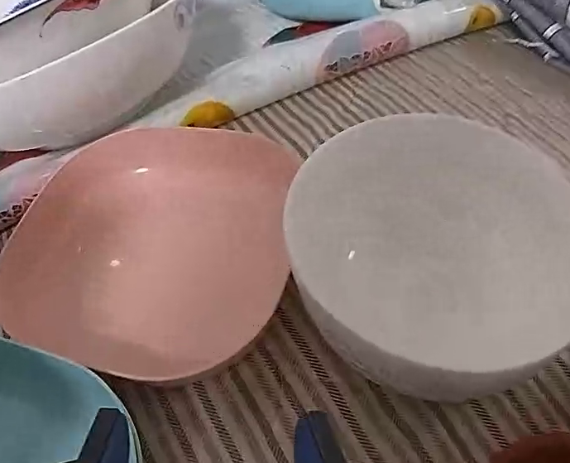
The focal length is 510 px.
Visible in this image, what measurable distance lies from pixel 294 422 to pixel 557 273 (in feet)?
0.39

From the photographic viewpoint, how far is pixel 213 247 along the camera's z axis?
25.3 cm

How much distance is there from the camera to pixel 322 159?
0.20 meters

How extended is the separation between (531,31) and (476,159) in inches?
8.96

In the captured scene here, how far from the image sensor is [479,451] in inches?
6.98

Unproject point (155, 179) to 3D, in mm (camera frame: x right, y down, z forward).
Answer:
(-72, -30, 282)

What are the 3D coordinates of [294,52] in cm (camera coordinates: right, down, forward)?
(0.9, -11.8, 32.3)

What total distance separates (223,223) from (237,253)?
0.02 m

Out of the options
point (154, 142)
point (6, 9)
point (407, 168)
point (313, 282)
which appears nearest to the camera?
point (313, 282)

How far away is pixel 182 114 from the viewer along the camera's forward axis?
29.4cm

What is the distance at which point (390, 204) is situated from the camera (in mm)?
218

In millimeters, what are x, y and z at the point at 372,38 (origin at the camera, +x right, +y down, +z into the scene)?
(64, -135, 335)

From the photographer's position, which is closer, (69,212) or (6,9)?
(69,212)

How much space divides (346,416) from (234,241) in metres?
0.10

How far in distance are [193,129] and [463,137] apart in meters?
0.14

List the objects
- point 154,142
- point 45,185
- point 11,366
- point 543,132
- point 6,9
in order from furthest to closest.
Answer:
point 6,9, point 543,132, point 154,142, point 45,185, point 11,366

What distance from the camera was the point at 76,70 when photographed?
0.787 ft

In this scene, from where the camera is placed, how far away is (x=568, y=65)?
343 millimetres

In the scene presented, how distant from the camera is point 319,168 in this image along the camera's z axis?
20.1 cm

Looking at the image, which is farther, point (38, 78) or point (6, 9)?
point (6, 9)

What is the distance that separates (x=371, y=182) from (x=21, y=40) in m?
0.19

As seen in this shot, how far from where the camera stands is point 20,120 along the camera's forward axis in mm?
253
